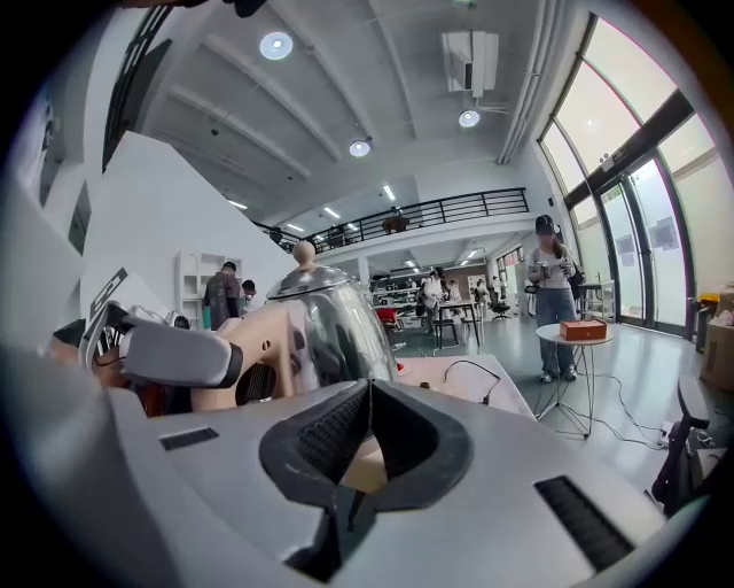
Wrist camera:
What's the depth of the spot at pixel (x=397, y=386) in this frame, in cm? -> 9.5
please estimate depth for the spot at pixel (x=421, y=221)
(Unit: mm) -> 4545
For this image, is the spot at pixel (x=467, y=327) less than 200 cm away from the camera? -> Nope
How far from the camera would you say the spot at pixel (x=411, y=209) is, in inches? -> 187.9
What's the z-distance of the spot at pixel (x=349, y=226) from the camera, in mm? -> 5626
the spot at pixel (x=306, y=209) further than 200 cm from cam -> Yep
